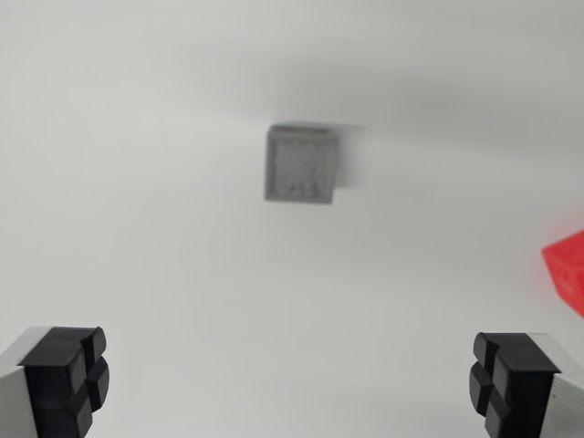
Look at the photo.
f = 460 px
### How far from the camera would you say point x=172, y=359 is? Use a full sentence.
Along the camera's viewing axis, point x=172, y=359 is 465 mm out.

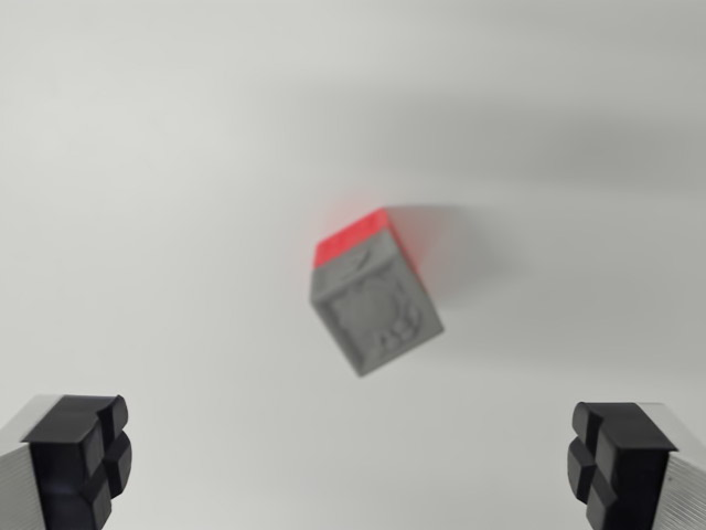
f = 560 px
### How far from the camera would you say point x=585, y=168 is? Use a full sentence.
Along the camera's viewing axis, point x=585, y=168 is 382 mm out.

